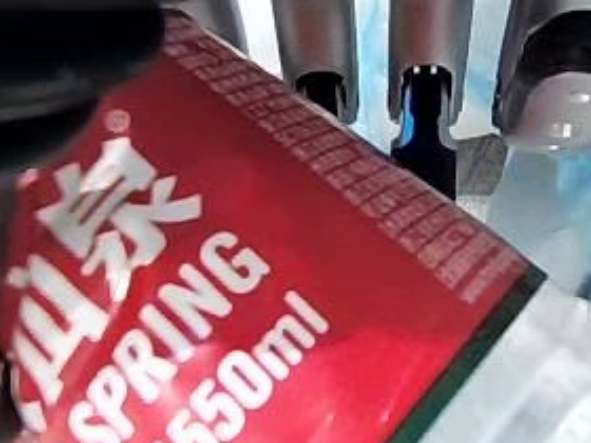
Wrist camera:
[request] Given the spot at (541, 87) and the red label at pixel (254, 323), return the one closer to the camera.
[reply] The red label at pixel (254, 323)
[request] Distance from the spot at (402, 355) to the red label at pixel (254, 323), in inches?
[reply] 0.7 inches
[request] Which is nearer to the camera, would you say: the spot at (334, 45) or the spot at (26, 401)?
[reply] The spot at (26, 401)
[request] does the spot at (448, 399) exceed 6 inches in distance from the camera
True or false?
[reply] False
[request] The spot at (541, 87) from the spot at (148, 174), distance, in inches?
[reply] 2.6 inches
